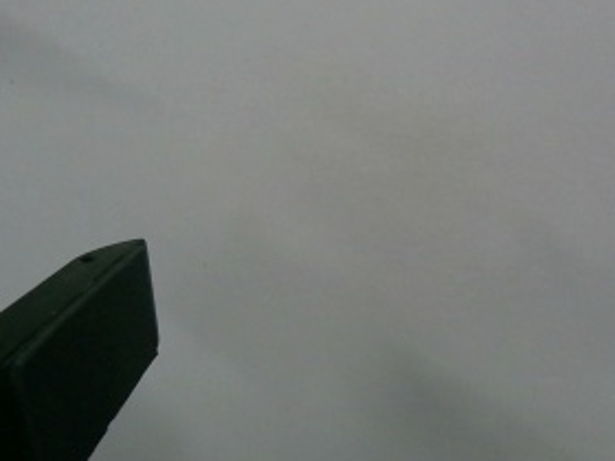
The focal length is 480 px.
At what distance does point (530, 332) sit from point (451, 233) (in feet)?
0.142

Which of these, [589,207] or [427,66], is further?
[427,66]

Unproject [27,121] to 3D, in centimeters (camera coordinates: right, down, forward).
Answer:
(-12.1, -4.7, 21.6)

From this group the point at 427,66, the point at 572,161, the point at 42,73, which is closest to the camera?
the point at 572,161

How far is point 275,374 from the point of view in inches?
6.18

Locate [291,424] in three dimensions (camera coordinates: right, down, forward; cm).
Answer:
(-0.5, 6.1, 15.0)

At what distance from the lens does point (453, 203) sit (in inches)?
6.98

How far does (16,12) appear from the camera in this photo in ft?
0.829

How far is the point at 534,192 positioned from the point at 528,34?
0.086 metres

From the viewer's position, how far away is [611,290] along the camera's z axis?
0.156m

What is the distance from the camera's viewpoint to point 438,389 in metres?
0.149

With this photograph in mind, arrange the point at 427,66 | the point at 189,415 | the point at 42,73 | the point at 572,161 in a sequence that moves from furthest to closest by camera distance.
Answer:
the point at 42,73 → the point at 427,66 → the point at 572,161 → the point at 189,415

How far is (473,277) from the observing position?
16.4 cm

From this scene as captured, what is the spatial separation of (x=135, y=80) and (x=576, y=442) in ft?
0.733

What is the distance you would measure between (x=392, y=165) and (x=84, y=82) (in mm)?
145

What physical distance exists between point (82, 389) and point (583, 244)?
162 mm

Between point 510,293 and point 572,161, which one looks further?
point 572,161

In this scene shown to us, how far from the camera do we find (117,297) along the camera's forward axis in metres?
0.080

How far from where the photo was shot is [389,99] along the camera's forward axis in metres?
0.202

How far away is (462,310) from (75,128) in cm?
17.6

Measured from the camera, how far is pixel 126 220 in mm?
189

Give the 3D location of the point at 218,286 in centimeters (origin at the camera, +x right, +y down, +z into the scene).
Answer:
(-3.1, 2.0, 17.2)

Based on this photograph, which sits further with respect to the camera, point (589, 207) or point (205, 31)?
point (205, 31)
